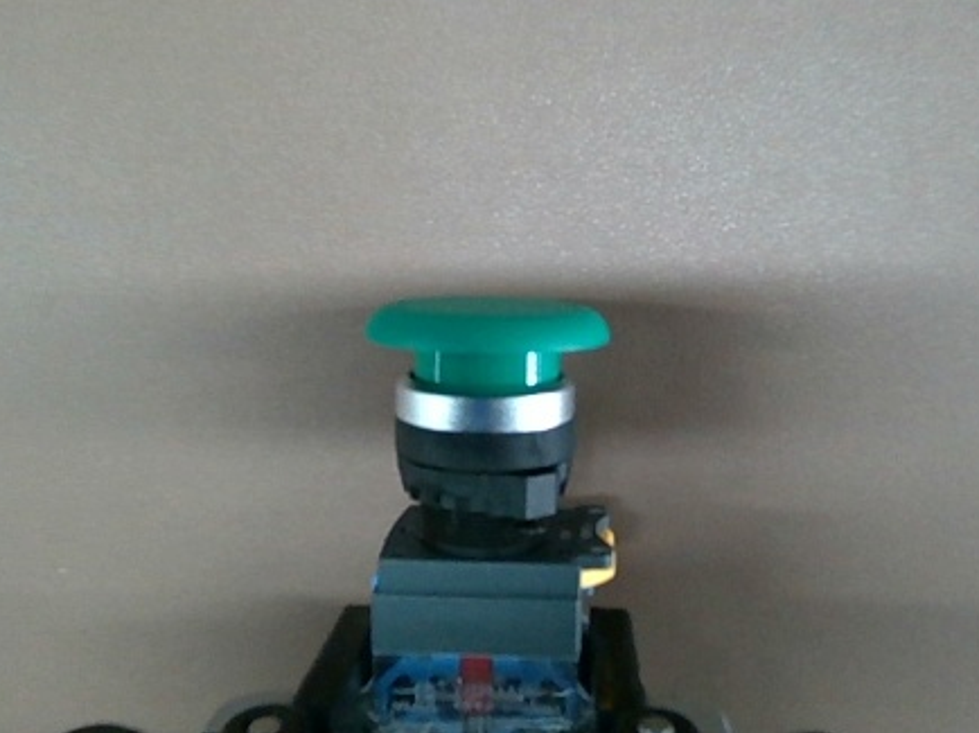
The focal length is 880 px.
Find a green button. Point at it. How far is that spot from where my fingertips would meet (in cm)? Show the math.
Where the fingertips would meet: at (489, 661), depth ≈ 16.4 cm
Green button: at (483, 346), depth ≈ 13.9 cm
Forward = object depth - fingertip depth = 13.9 - 16.4 = -2.5 cm
Right of the fingertips ≈ 0.1 cm
Down from the fingertips ≈ -5.9 cm
Straight-line distance = √(forward² + right² + down²) = √((-2.5)² + 0.1² + (-5.9)²) = 6.4 cm
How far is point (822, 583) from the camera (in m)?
0.169
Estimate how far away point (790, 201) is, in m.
0.163
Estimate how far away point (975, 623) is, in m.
0.167
